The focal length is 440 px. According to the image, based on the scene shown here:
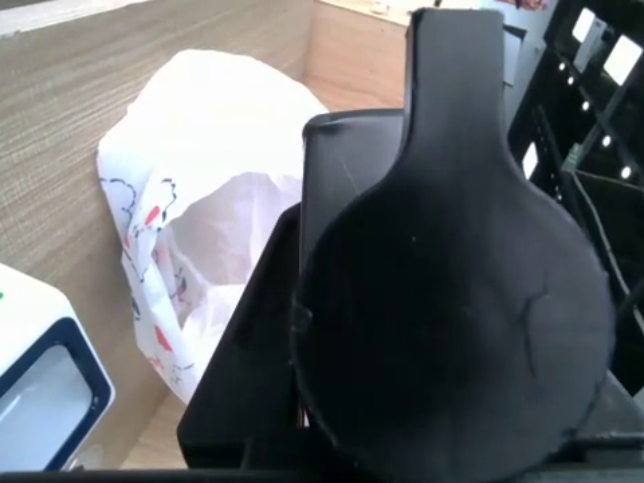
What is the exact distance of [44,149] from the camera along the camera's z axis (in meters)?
0.273

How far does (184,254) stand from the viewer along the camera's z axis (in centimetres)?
48.6

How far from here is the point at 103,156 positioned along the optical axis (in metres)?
0.309

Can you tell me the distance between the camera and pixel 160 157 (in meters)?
0.288

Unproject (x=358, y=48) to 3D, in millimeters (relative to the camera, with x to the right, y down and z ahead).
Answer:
(62, -314, 710)

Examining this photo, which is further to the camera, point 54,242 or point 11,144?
point 54,242

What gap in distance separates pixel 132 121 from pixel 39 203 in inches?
3.10

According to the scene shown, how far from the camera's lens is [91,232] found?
34.0 cm

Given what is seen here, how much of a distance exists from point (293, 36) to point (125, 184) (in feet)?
1.431

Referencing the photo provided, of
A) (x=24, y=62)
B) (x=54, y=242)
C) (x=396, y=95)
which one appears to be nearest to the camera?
(x=24, y=62)

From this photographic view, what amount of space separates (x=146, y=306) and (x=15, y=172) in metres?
0.114

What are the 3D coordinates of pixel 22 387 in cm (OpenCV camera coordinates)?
(-15.4, 7.5, 23.3)

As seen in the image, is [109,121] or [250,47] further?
[250,47]

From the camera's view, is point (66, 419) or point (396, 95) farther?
point (396, 95)

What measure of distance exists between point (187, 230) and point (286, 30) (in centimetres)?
32.7

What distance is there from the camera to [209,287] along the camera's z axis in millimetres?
495

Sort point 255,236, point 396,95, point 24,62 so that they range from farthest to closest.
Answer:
point 396,95 → point 255,236 → point 24,62

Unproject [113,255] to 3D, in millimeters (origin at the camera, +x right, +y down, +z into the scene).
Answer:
(-174, 11, 377)

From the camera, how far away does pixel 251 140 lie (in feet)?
0.940

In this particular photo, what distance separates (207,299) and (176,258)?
5.7cm

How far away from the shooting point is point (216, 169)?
266 mm

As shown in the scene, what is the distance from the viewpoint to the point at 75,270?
33.8 centimetres

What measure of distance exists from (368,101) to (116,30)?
1.699 ft
